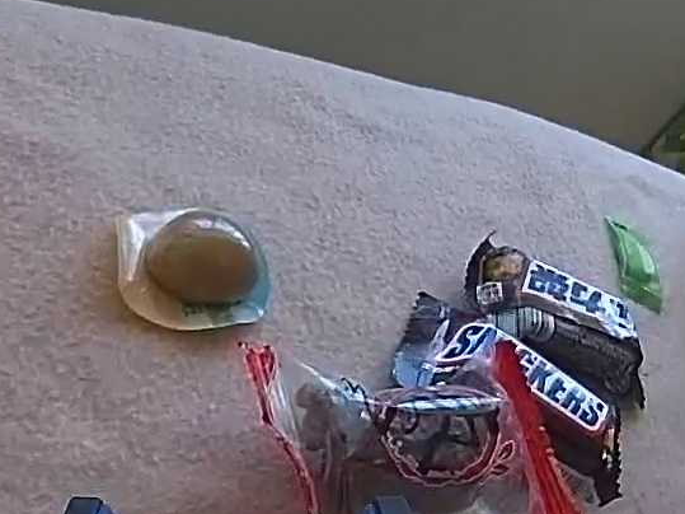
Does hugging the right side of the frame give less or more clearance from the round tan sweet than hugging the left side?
more
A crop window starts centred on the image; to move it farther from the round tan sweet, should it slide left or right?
right
